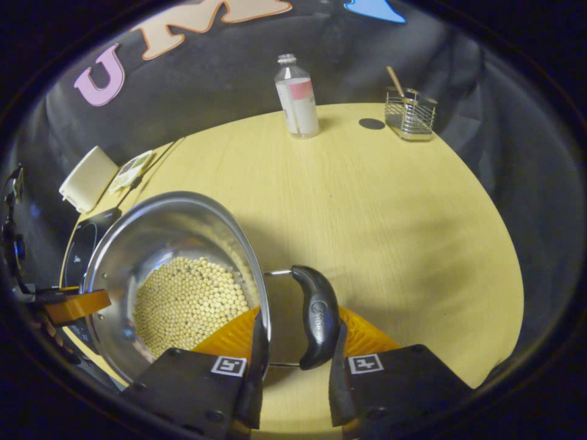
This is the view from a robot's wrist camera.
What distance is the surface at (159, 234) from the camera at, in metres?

0.221 meters

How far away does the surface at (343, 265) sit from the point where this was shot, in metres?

0.205 meters

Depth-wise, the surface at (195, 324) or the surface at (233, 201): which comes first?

the surface at (195, 324)

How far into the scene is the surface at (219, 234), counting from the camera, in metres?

0.188 meters

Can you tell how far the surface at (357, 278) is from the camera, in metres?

0.194 meters

